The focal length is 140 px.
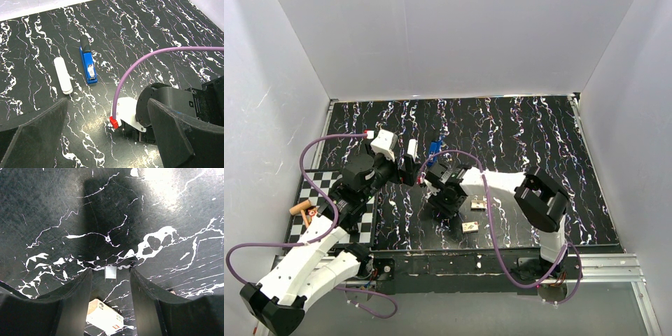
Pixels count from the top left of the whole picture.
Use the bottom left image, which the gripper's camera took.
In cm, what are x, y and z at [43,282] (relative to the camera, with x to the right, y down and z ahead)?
(-8.4, 3.5, 16.9)

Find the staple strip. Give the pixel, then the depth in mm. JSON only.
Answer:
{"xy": [111, 271], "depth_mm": 153}

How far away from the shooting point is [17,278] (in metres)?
0.167

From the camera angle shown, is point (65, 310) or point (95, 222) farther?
point (95, 222)

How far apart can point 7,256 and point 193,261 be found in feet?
0.646

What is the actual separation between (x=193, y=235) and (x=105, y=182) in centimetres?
8.9

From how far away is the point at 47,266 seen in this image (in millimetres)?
153

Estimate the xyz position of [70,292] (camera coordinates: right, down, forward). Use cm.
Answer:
(-2.5, 2.3, 8.2)

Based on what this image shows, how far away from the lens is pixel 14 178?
0.333 ft

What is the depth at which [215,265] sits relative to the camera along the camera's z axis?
0.141 m

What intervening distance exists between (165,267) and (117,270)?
2.00 inches

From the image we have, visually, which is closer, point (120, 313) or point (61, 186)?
point (61, 186)

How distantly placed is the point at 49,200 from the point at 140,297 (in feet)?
0.336

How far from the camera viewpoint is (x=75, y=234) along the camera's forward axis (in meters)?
0.127

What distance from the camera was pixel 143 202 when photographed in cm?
10.7

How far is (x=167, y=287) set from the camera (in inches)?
6.45

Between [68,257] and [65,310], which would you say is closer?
[65,310]

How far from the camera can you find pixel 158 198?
0.105 meters
